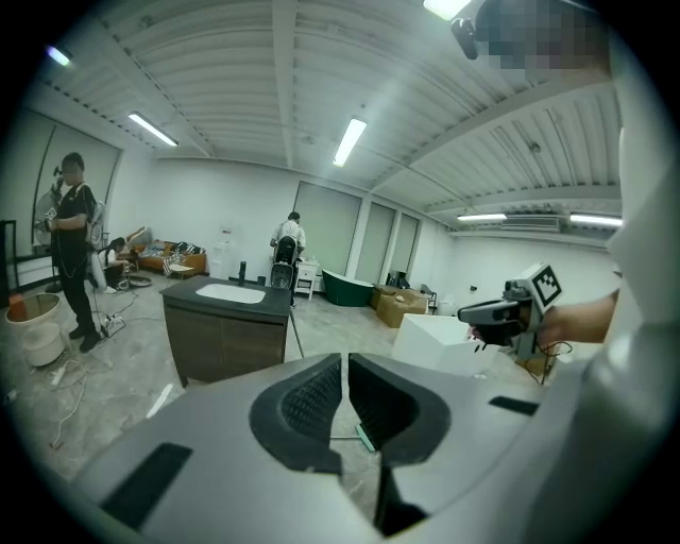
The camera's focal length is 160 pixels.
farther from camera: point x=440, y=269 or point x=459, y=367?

Point x=440, y=269.

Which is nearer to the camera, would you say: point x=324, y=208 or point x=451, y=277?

Point x=324, y=208.

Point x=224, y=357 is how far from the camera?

Roughly 0.81 meters.

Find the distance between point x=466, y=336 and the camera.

Roughly 1.36 meters.

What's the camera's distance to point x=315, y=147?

Roughly 2.42 meters.

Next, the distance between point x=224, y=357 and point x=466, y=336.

Roughly 2.11 meters.

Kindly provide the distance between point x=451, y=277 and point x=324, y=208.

Roughly 4.31 meters.

